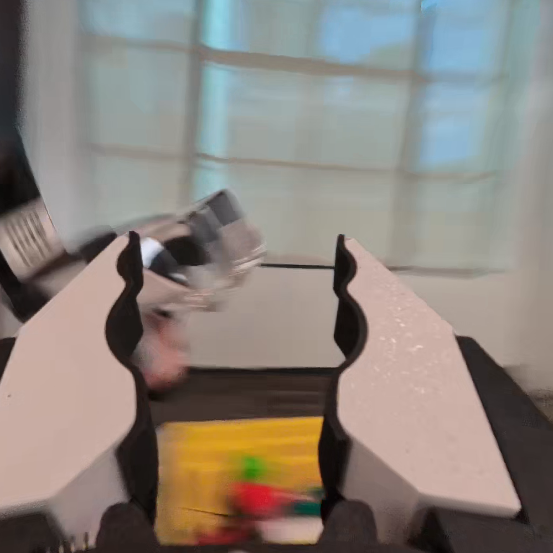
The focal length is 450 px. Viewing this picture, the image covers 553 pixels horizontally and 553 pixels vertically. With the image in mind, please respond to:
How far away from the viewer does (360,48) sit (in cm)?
305.3

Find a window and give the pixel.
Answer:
[305, 106]

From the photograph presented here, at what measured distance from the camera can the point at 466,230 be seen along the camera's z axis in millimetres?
3443

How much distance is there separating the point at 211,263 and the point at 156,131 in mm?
2890

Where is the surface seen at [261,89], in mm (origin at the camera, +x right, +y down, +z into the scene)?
(-131, -1243, 2926)

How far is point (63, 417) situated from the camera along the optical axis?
0.07 metres

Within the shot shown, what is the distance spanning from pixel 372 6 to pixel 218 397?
2748 millimetres

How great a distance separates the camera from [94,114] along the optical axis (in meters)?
2.70

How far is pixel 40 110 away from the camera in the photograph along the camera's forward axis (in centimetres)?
253.7

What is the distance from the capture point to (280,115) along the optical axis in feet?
9.79

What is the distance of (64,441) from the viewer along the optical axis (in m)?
0.07

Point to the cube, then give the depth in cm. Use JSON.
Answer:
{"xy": [222, 244], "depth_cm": 17.9}

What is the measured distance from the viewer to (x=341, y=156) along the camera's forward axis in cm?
312.7

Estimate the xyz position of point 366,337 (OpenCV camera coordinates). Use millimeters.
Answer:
(17, 12, 93)

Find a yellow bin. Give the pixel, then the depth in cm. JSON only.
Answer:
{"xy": [232, 475], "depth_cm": 55.6}
